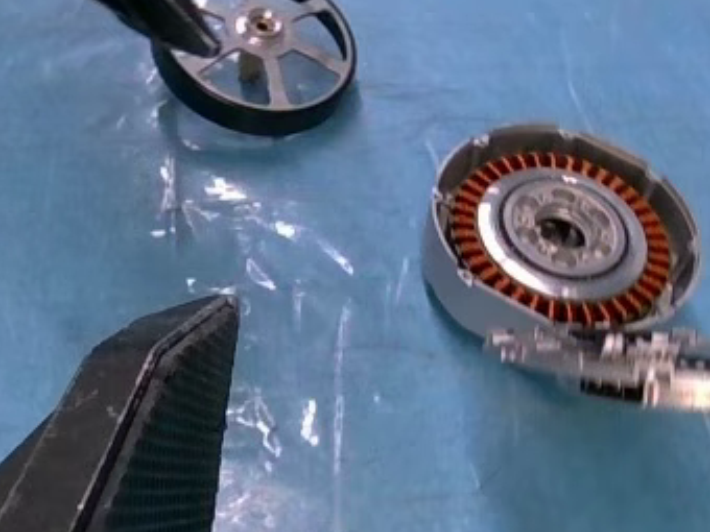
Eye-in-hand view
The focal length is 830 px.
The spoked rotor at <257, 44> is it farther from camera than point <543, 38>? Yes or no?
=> No
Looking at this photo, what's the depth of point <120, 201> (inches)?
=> It's 12.7 in away.
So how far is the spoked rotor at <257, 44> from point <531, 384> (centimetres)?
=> Looks like 17.9 cm.
